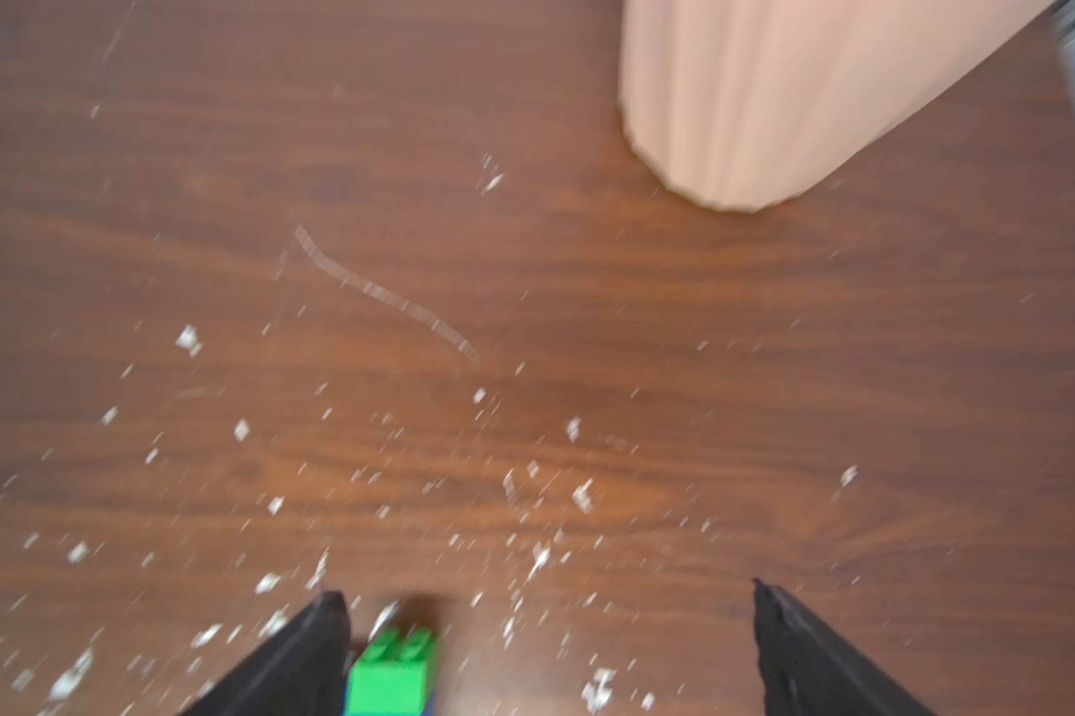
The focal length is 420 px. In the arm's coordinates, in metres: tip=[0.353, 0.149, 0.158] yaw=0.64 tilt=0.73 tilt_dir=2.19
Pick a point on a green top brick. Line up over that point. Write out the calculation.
Green top brick: pixel (393, 675)
Spot straight below the gripper: (537, 550)
Offset right in the picture ≈ -0.060 m
Offset up in the picture ≈ -0.042 m
Picture right, in the arm's axes = (cos(yaw), sin(yaw)) = (cos(0.64), sin(0.64)) = (0.802, 0.597)
Picture up, in the arm's axes = (-sin(yaw), cos(yaw)) = (-0.597, 0.802)
Move = offset right * picture right + offset up * picture up = -0.060 * (0.802, 0.597) + (-0.042) * (-0.597, 0.802) = (-0.023, -0.070) m
New position = tip + move = (0.353, 0.149) + (-0.023, -0.070) = (0.330, 0.079) m
Length of the move = sqrt((-0.023)^2 + (-0.070)^2) = 0.074 m
Lined up before the move (within 0.02 m)? 0.074 >= 0.02, so no
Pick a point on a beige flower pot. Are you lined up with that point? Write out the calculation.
Beige flower pot: pixel (796, 98)
Spot straight below the gripper: (537, 550)
Offset right in the picture ≈ 0.112 m
Offset up in the picture ≈ 0.189 m
Picture right, in the arm's axes = (cos(yaw), sin(yaw)) = (cos(0.64), sin(0.64)) = (0.802, 0.597)
Picture up, in the arm's axes = (-sin(yaw), cos(yaw)) = (-0.597, 0.802)
Move = offset right * picture right + offset up * picture up = 0.112 * (0.802, 0.597) + 0.189 * (-0.597, 0.802) = (-0.023, 0.218) m
New position = tip + move = (0.353, 0.149) + (-0.023, 0.218) = (0.330, 0.367) m
Length of the move = sqrt((-0.023)^2 + 0.218^2) = 0.219 m
Lined up (within 0.02 m)? 0.219 >= 0.02, so no
